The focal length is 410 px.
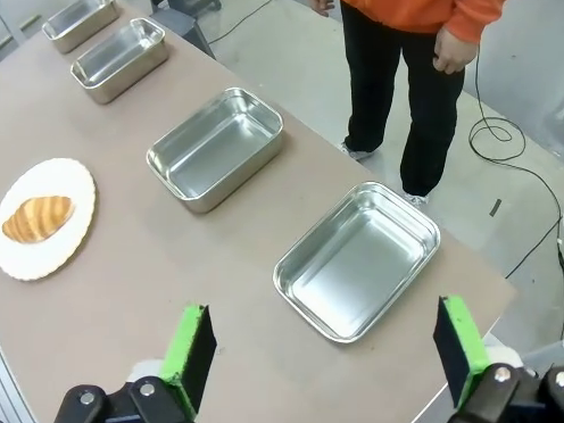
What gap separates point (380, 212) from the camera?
20.87 inches

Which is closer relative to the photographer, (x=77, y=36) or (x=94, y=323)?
(x=94, y=323)

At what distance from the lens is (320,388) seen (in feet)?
1.467

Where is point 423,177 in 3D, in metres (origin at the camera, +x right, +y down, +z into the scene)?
(0.497, -0.117, 1.382)

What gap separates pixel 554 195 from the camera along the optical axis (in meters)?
1.478

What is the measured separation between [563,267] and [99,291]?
1.572 m

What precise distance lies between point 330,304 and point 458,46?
59.0 cm

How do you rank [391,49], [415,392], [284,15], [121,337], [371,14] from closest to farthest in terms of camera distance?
[415,392]
[121,337]
[371,14]
[391,49]
[284,15]

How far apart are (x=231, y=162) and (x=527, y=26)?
2332 millimetres

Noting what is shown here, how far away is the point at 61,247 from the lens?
1.851ft

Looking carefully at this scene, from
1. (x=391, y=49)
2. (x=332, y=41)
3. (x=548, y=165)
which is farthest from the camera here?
(x=332, y=41)

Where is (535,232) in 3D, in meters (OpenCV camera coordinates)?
(1.002, 0.091, 1.416)

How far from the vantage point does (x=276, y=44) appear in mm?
2115

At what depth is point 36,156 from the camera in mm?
680

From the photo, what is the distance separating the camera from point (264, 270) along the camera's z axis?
0.526 metres

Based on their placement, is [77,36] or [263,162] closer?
[263,162]

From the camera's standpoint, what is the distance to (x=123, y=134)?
67.0 cm

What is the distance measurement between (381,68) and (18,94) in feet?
3.281

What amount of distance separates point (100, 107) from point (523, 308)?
1.458 metres

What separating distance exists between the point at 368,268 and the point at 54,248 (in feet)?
1.528

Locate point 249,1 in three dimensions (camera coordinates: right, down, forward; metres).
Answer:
(-0.217, -1.316, 2.350)

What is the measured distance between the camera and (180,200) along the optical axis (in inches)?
23.27

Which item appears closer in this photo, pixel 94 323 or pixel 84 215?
pixel 94 323
